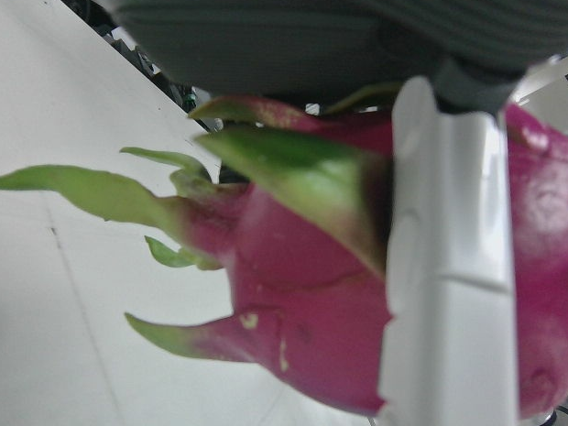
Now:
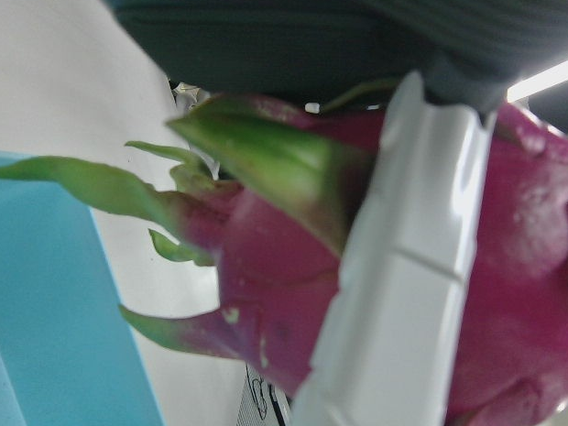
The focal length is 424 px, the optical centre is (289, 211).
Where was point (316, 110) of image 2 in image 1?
moved
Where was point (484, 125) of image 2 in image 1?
moved
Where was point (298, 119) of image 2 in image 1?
moved
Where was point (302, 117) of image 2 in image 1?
moved
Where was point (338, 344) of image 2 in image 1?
moved
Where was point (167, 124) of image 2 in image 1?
moved
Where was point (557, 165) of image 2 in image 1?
moved
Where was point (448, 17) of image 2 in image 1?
on the gripper
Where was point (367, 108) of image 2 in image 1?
moved
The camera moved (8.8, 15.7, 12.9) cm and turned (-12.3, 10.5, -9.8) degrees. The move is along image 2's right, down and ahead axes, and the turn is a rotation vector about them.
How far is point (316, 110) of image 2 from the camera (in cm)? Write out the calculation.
Match in image 1: it moved, so can't triangulate
Depth: about 10.0 cm
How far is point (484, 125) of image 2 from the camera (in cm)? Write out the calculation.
Match in image 1: it moved, so can't triangulate
Depth: about 7.7 cm
